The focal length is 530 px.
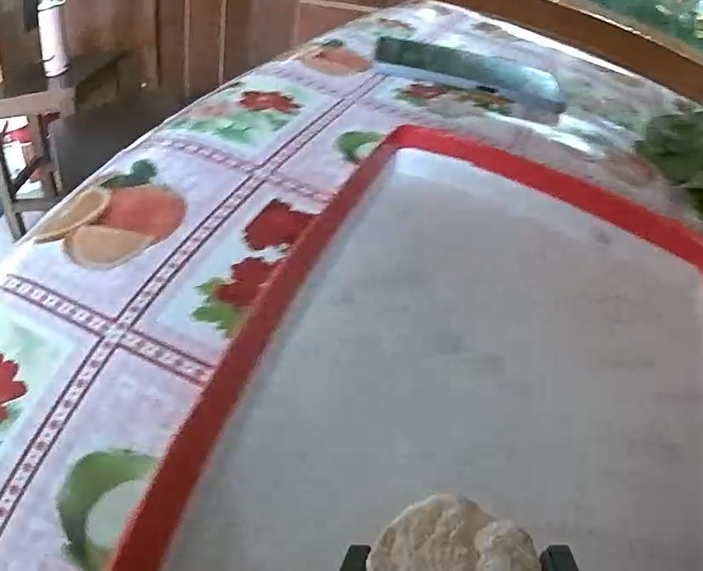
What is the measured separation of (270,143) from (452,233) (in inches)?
4.80

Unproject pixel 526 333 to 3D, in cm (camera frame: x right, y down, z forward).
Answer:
(7.5, 1.9, 21.7)

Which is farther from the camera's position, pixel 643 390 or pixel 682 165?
pixel 682 165

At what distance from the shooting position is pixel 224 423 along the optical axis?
164mm

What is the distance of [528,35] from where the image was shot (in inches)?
22.16

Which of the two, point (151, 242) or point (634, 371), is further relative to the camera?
point (151, 242)

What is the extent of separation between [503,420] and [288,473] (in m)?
0.081

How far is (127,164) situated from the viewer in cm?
27.5

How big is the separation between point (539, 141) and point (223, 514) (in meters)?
0.327

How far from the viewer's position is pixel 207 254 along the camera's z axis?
0.232 m

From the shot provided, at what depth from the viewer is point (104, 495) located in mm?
152

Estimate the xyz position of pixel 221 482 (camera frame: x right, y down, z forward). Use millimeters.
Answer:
(-43, 60, 156)

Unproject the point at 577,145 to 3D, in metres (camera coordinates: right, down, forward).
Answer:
(0.165, -0.116, 0.372)

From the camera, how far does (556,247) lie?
0.263m

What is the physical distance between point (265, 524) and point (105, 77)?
1.376 m

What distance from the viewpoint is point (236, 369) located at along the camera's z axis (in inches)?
6.64

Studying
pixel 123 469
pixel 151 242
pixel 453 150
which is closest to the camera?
pixel 123 469

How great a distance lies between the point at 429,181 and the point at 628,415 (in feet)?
0.544

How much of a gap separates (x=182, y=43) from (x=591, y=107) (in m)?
1.181

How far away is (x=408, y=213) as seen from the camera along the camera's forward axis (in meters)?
0.267

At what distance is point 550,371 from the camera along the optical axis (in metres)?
0.203

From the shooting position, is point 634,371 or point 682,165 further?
point 682,165

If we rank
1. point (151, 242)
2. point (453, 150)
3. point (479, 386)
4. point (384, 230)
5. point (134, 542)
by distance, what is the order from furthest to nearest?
point (453, 150) → point (384, 230) → point (151, 242) → point (479, 386) → point (134, 542)
